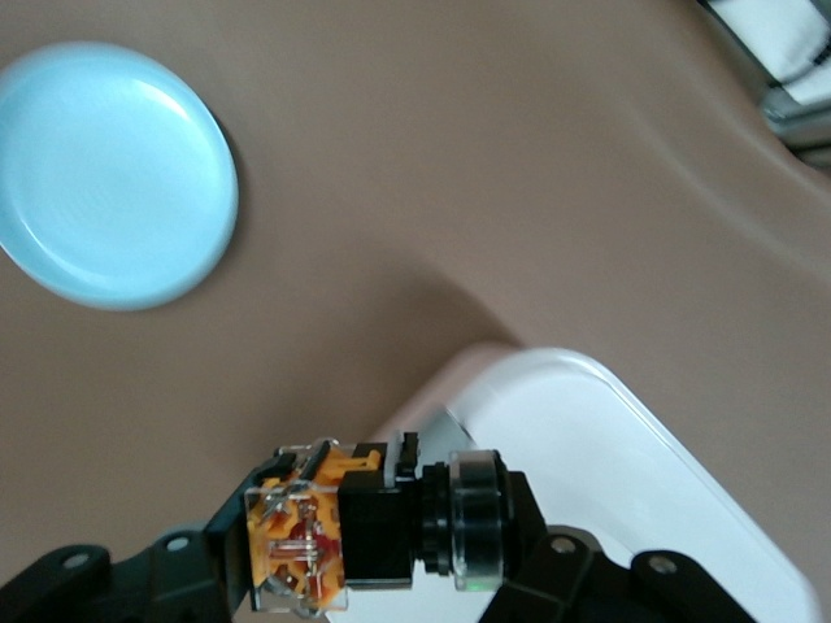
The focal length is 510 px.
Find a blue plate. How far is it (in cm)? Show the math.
Location: (120, 178)
Edges: (118, 48), (118, 308)
Size in pixels = 308 − 48 = 260 px
Physical size ≈ 19.2 cm
Depth = focal length × physical size ÷ size in pixels = 510 × 19.2 ÷ 260 = 37.7 cm
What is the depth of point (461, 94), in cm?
41.0
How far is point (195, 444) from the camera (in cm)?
43.5
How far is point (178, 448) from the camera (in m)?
0.434
